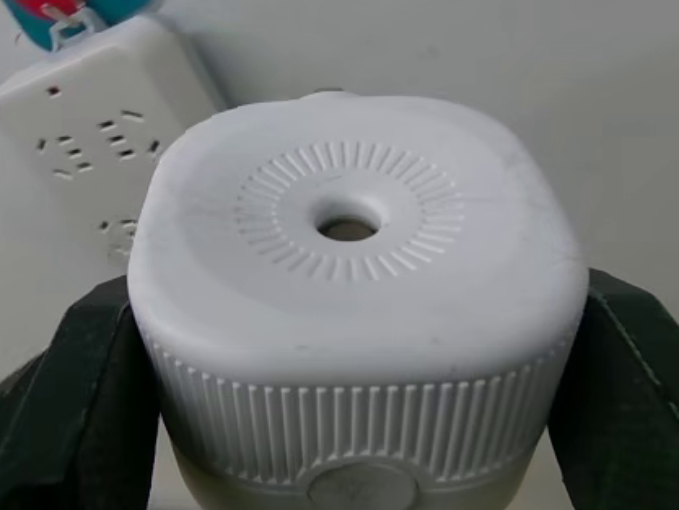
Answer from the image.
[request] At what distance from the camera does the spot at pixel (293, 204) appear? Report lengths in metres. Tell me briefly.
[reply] The spot at pixel (293, 204) sits about 0.087 m away.
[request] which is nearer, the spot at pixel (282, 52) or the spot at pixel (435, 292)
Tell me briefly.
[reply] The spot at pixel (435, 292) is nearer the lens.
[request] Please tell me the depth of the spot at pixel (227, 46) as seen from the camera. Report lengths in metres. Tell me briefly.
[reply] That's 0.219 m.
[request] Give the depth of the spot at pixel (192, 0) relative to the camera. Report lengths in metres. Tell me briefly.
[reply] 0.211 m from the camera.
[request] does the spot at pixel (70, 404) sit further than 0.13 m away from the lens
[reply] no
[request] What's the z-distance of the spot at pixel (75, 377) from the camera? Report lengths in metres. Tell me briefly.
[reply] Somewhere near 0.067 m.
